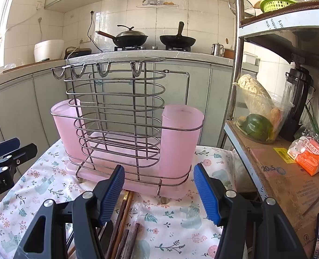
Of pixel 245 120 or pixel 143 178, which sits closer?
pixel 143 178

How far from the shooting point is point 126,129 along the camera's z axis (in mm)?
1170

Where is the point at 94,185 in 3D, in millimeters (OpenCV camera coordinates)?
(-140, 119, 269)

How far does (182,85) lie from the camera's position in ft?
3.146

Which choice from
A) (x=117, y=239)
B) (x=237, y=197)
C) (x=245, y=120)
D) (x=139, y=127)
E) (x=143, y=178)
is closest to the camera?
(x=237, y=197)

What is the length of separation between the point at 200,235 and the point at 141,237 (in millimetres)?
96

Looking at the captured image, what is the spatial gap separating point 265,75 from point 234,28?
0.789 meters

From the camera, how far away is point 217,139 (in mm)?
1133

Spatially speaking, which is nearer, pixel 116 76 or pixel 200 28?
pixel 116 76

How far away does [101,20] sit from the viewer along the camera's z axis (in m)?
1.195

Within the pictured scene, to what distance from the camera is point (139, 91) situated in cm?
100.7

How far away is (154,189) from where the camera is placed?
0.780 ft

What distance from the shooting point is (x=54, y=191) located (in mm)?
230

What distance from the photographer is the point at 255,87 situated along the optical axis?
1.330 feet

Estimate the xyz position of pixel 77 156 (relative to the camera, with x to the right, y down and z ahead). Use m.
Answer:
(-0.173, 0.056, 0.263)

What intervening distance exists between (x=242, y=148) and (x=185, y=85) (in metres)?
0.685

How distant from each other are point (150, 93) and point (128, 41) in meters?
0.532
